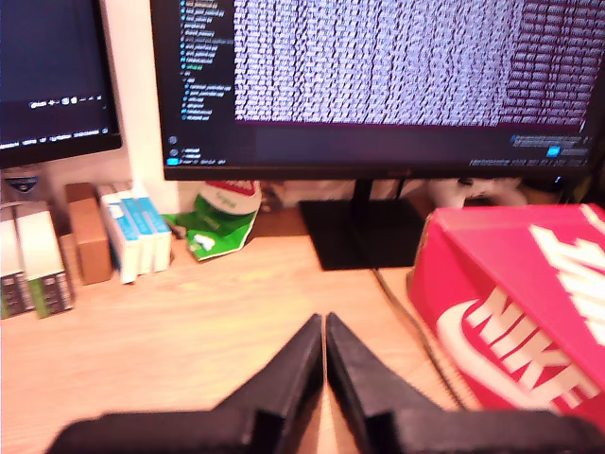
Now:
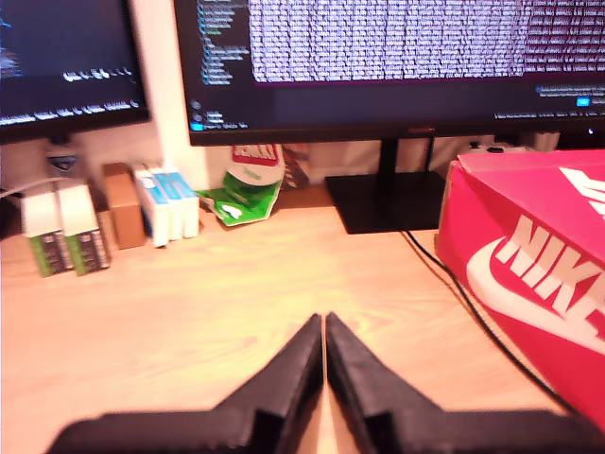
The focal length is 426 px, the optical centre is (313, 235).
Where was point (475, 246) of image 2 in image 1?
[447, 303]
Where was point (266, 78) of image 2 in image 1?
[247, 116]
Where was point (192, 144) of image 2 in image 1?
[166, 178]
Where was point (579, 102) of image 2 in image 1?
[550, 152]
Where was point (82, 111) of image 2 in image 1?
[46, 138]
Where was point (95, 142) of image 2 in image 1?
[58, 162]
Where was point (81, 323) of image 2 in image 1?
[45, 377]
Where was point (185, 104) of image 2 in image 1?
[161, 136]
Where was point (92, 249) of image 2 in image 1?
[56, 291]
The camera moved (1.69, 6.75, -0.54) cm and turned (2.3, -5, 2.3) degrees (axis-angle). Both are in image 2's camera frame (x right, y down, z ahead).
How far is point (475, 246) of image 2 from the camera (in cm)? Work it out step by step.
Match in image 1: (447, 303)
Lens distortion: small
Without the rotation = (447, 303) rotated by (-2.3, 5, -2.3) degrees = (493, 317)
Parallax in y = 317 - 246 = 71 px
Pixels from centre = 317 - 235 = 82 px
Depth = (focal length * move down - pixels from centre * move ahead) / parallax = (426 * 6.75 - 82 * (-0.54)) / 71 = (2875.5 - (-44.28)) / 71 = 2919.78 / 71 = 41.1 cm
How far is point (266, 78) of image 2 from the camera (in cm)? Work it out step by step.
Match in image 1: (247, 116)
Lens distortion: small
Without the rotation = (247, 116) rotated by (-2.3, 5, -2.3) degrees = (281, 137)
Parallax in y = 137 - 78 = 59 px
Pixels from centre = 137 - 235 = -98 px
Depth = (focal length * move down - pixels from centre * move ahead) / parallax = (426 * 6.75 - (-98) * (-0.54)) / 59 = (2875.5 - 52.92) / 59 = 2822.58 / 59 = 47.8 cm
